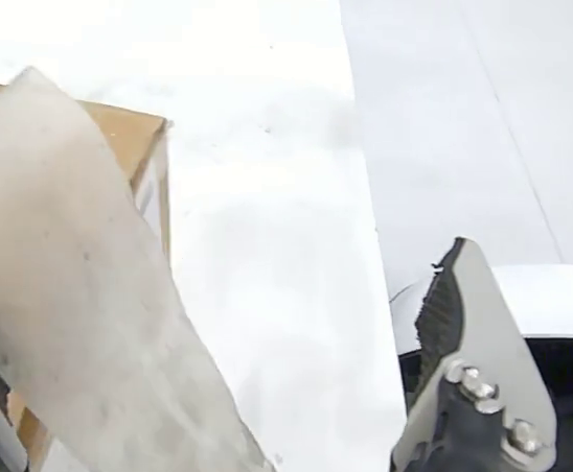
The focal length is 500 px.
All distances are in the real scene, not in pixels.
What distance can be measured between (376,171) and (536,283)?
622 mm

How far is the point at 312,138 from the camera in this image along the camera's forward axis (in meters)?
0.489

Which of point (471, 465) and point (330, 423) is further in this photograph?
point (330, 423)

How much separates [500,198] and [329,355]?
1.164m

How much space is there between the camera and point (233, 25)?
0.567 meters

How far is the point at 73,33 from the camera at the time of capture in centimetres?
51.7

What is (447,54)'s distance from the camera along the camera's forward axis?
169.9 centimetres

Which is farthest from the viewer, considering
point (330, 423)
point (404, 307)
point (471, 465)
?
point (404, 307)

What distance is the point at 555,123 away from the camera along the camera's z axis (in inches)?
62.74

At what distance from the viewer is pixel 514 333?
104 mm

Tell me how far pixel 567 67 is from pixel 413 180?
0.784 meters

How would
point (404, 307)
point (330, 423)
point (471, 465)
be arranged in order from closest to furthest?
point (471, 465), point (330, 423), point (404, 307)

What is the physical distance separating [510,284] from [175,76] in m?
0.606

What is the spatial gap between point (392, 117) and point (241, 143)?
1120 mm

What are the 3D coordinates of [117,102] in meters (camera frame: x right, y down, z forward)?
(-0.165, -0.132, 0.473)

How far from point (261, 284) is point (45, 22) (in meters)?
0.397

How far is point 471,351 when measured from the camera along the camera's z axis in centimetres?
9.8

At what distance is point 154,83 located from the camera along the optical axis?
0.495 m

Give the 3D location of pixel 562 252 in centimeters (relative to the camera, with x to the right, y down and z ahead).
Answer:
(66.6, 3.8, 133.7)

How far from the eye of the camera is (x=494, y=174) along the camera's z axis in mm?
1445

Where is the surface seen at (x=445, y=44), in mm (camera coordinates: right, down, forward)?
(521, -632, 1728)

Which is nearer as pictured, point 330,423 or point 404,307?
point 330,423
